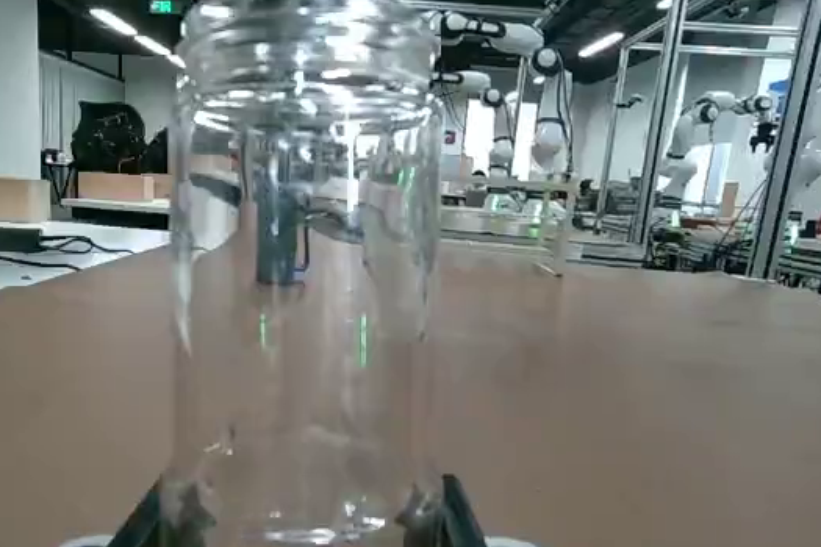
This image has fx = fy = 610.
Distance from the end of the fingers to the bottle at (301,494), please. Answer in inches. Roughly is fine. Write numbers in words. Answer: two inches
